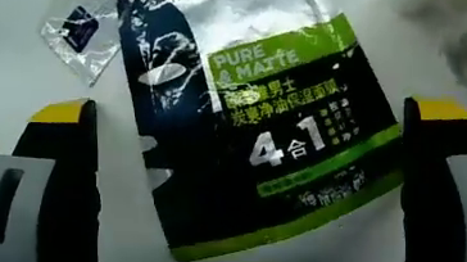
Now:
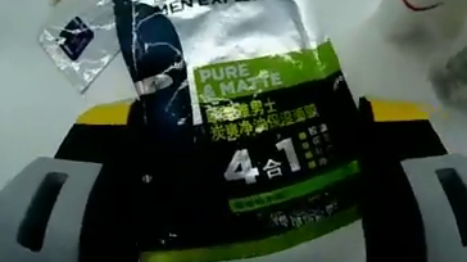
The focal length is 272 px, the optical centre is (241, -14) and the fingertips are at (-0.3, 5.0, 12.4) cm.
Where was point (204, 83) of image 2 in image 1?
[219, 69]
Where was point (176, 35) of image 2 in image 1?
[186, 22]
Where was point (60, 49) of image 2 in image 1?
[64, 41]
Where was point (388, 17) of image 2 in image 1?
out of view
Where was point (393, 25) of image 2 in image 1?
[405, 1]
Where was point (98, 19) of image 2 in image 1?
[102, 8]
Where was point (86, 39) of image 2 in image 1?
[91, 29]
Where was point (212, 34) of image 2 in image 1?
[222, 17]
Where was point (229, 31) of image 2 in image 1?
[239, 13]
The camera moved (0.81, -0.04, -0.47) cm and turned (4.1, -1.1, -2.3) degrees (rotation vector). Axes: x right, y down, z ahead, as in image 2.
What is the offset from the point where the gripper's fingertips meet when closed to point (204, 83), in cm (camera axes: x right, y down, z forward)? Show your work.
Match in image 1: (219, 69)
Lens distortion: too large to triangulate
Estimated depth: about 12.6 cm
Right of the camera: about -1.8 cm
Down from the camera: about 4.8 cm
Offset = (right, down, depth) - fingertips = (-1.8, 4.8, 12.6) - (-0.3, 5.0, 12.4) = (-1.5, -0.2, 0.2) cm
Between the fingers? yes
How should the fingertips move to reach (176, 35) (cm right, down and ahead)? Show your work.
Match in image 1: (186, 22)
Lens distortion: too large to triangulate
Estimated depth: about 14.3 cm
Right of the camera: about -3.6 cm
Down from the camera: about 2.7 cm
Offset = (right, down, depth) - fingertips = (-3.6, 2.7, 14.3) - (-0.3, 5.0, 12.4) = (-3.3, -2.3, 1.9) cm
Between the fingers? no
